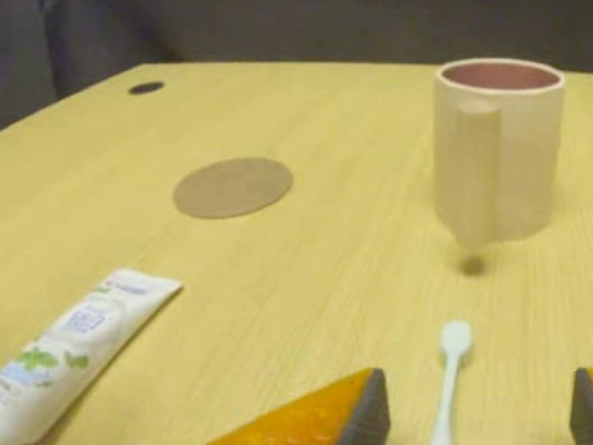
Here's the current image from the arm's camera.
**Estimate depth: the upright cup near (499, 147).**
23.4 cm

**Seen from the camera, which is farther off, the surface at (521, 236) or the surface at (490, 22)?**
The surface at (490, 22)

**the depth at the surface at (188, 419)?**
19.6 cm

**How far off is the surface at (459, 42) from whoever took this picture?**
58.5 cm

